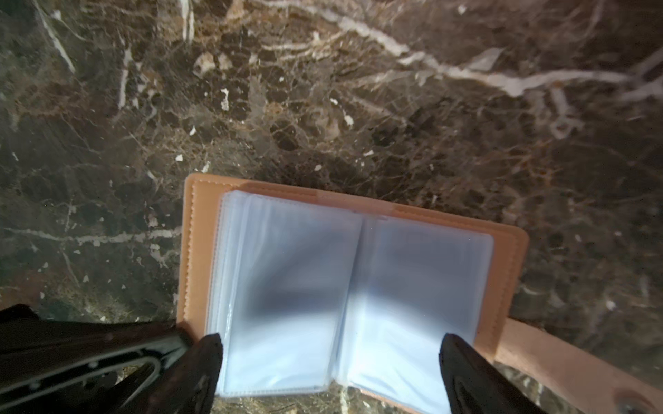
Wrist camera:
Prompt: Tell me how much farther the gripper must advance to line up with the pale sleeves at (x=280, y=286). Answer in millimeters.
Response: I'd say 26 mm.

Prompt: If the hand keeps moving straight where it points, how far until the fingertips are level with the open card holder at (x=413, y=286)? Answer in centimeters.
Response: The open card holder at (x=413, y=286) is 2.4 cm ahead.

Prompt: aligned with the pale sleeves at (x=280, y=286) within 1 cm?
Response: No

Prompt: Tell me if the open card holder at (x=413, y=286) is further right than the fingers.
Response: Yes

